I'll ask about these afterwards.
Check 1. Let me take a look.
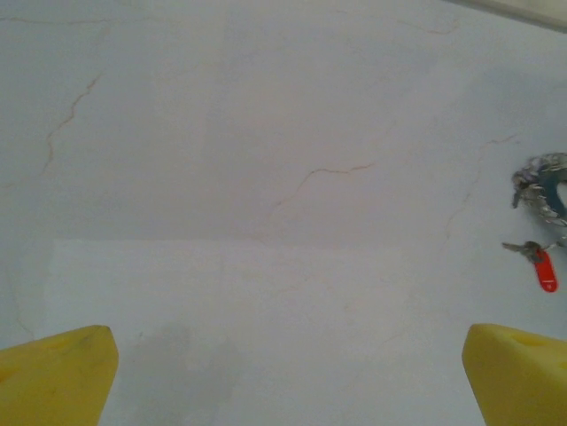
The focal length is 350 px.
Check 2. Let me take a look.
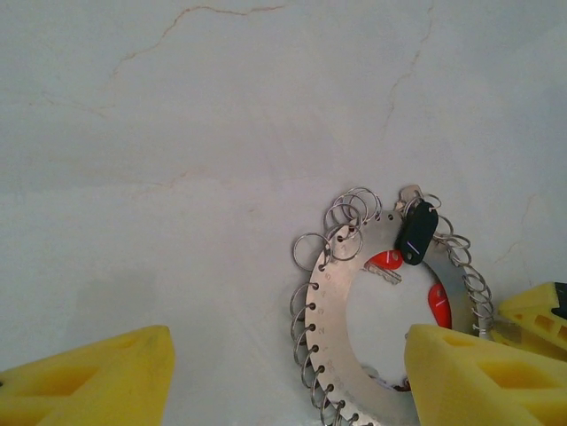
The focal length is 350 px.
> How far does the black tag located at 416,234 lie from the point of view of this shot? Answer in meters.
0.235
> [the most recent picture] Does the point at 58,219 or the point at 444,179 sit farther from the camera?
point at 444,179
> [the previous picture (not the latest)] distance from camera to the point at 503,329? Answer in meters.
0.086
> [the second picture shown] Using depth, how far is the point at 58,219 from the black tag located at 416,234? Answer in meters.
0.208
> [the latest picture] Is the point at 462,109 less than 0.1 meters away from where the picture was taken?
no
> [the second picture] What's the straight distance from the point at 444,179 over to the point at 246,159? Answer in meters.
0.161
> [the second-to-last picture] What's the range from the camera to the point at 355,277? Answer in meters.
0.311
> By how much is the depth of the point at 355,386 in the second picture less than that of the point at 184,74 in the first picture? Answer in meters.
0.123
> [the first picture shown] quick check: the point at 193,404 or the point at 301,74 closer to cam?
point at 193,404
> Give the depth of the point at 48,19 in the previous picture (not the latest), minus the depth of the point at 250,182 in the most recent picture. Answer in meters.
0.099
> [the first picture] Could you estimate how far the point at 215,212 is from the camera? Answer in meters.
0.292
